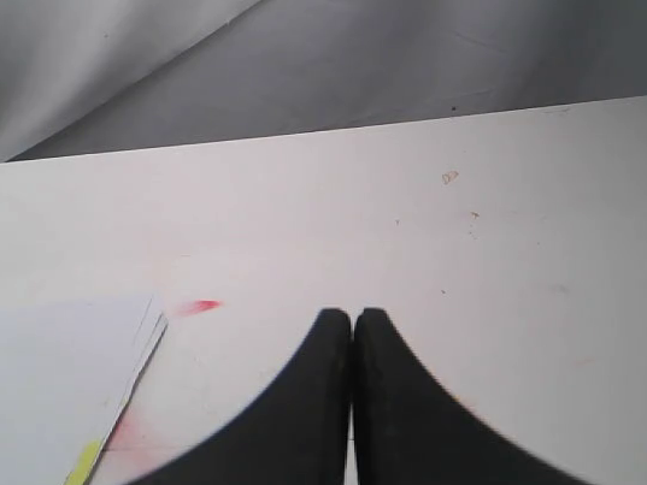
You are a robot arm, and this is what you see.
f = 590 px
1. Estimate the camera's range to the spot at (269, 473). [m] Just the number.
0.062
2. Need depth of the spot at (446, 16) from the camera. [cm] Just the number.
86.1
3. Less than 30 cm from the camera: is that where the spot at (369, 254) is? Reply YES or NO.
NO
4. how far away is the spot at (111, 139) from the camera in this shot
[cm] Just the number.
98.8
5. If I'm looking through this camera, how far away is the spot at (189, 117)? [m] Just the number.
0.959
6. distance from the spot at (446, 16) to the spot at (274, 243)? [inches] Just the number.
21.3
